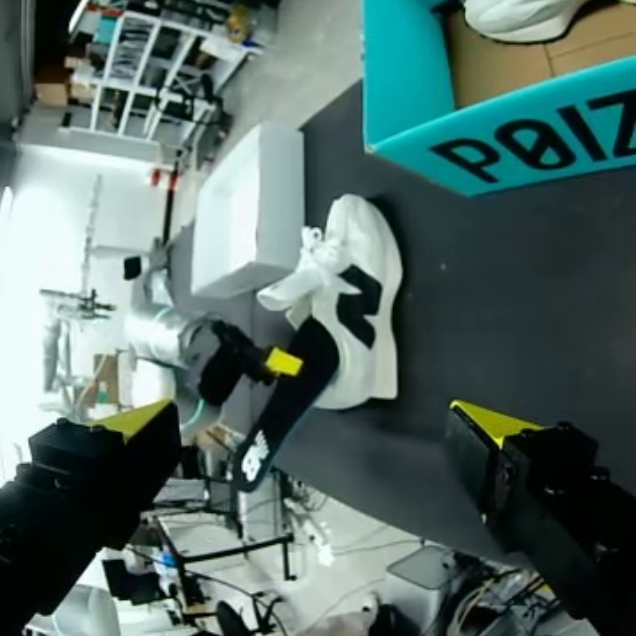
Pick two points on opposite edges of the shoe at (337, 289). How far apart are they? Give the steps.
True size ≈ 25.0 cm
Opposite edges: (305, 230), (395, 395)
Apparent size = √((395 − 305)² + (395 − 230)²) = 188 px
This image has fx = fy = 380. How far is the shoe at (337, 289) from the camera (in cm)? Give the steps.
Distance from the camera = focal length × true size / apparent size = 380 × 25.0 / 188 = 50.5 cm
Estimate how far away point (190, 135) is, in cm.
440.4
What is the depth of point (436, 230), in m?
0.441
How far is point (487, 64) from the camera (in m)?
0.371
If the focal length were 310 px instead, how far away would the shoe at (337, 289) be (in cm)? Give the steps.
Distance from the camera = focal length × true size / apparent size = 310 × 25.0 / 188 = 41.2 cm
